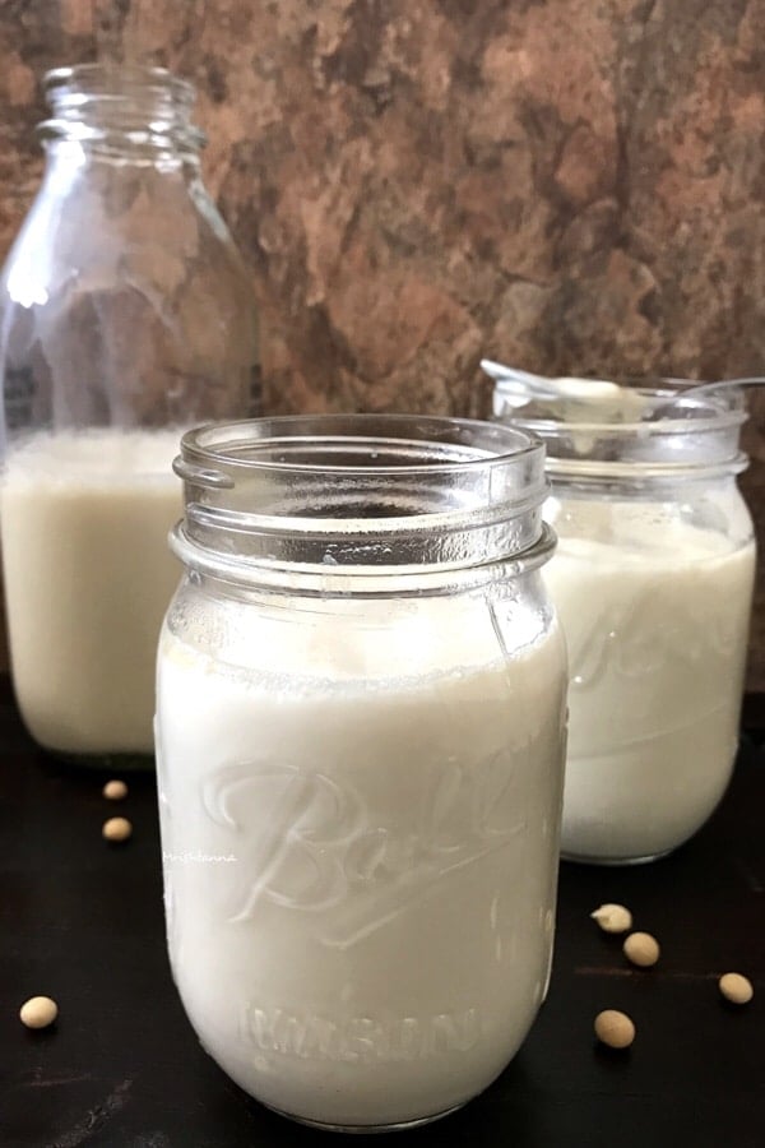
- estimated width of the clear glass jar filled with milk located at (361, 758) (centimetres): 7.8
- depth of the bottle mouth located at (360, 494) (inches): 13.9
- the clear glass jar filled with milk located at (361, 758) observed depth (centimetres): 31.8
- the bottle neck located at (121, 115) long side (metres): 0.044
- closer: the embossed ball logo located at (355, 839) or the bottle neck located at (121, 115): embossed ball logo
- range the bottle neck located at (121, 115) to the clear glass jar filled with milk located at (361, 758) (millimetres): 236
